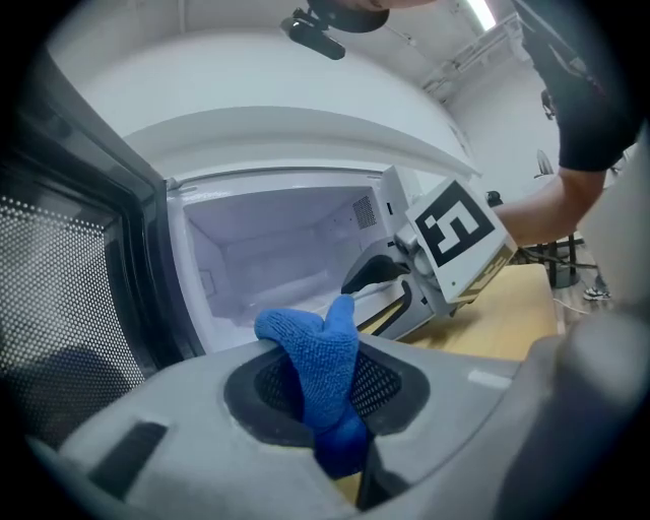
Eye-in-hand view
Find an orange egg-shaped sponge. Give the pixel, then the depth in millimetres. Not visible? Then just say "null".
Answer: null
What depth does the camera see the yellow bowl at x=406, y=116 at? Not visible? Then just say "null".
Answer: null
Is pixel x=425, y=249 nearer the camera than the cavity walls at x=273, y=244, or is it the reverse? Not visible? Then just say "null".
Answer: Pixel x=425, y=249
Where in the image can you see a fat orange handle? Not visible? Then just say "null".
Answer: null
